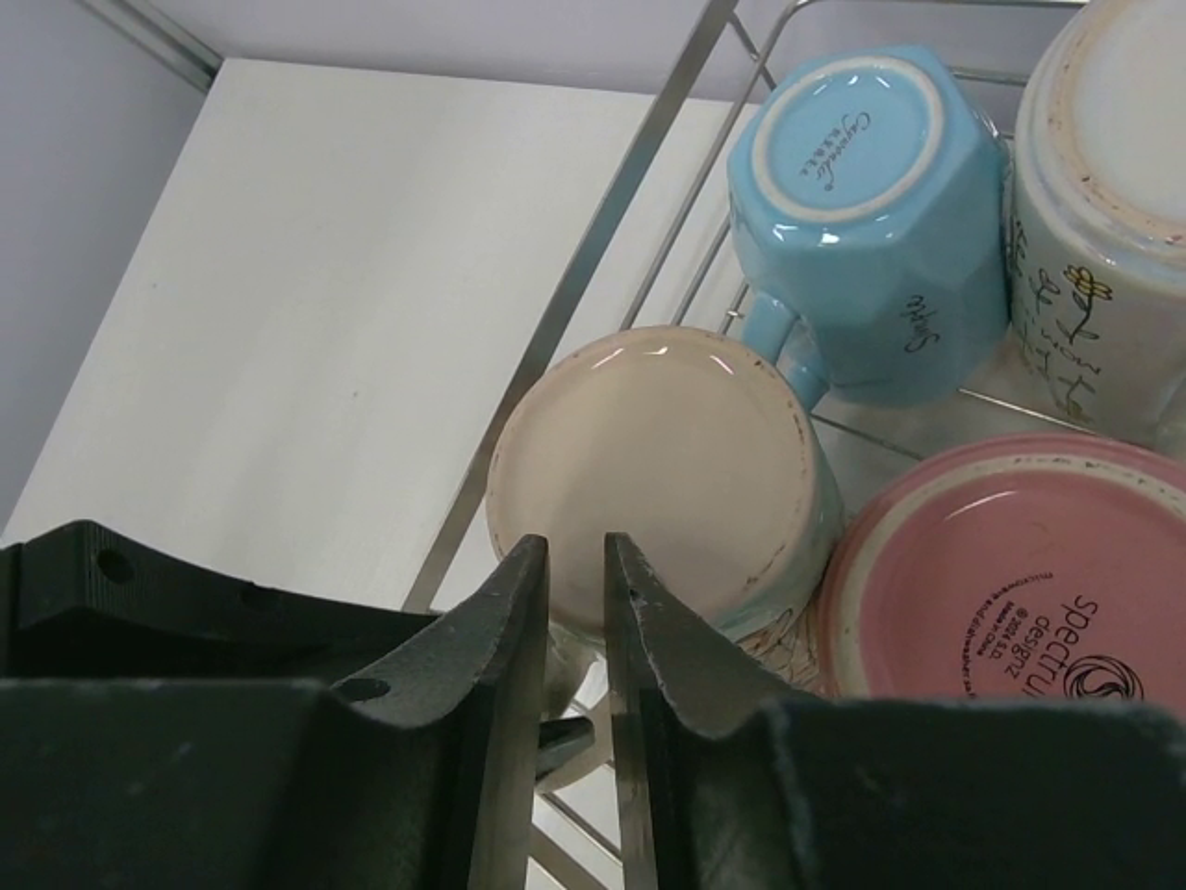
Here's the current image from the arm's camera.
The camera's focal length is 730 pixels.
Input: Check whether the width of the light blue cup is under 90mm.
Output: yep
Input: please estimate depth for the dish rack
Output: approx. 292mm
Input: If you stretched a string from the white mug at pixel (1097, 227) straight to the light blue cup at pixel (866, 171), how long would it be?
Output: approx. 53mm
